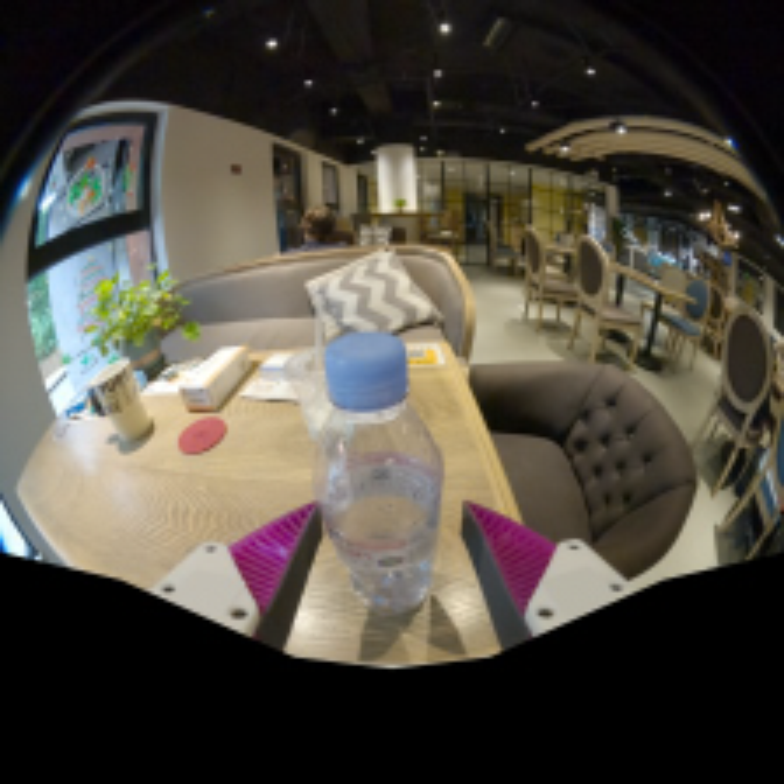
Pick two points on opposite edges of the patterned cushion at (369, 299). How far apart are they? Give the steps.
True size ≈ 47.6 cm
Opposite edges: (315, 317), (415, 284)
Size in pixels = √((415 − 315)² + (317 − 284)²) = 105 px
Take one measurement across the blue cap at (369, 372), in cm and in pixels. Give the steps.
True size ≈ 2.7 cm
Opposite edges: (327, 372), (404, 372)
Size in pixels = 404 − 327 = 77 px
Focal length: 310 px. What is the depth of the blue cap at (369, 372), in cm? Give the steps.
Distance from the camera = focal length × true size ÷ size in pixels = 310 × 2.7 ÷ 77 = 10.9 cm
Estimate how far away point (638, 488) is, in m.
0.421
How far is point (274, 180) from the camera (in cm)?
306.6
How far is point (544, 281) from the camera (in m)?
2.358
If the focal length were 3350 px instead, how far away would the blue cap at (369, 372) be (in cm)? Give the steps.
Distance from the camera = focal length × true size ÷ size in pixels = 3350 × 2.7 ÷ 77 = 117.5 cm
